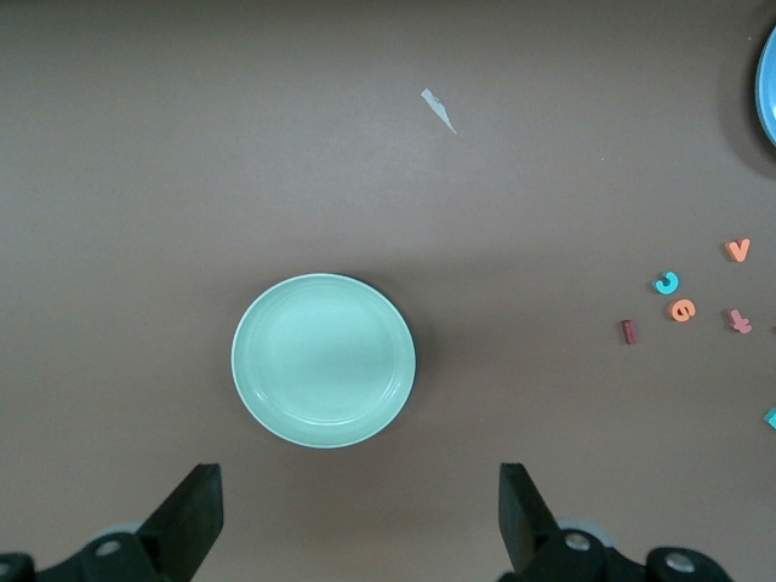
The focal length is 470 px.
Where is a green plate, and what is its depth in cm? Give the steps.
Position in the image: (321, 348)
Edges: (232, 360), (415, 360)
Apparent span = 415 - 232 = 183 px
Real span: about 19.7 cm
Distance from the camera = focal length * real span / apparent span = 470 * 19.7 / 183 = 50.6 cm
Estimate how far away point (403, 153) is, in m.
0.491
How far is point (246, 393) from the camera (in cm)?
51.1
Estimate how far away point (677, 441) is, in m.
0.561
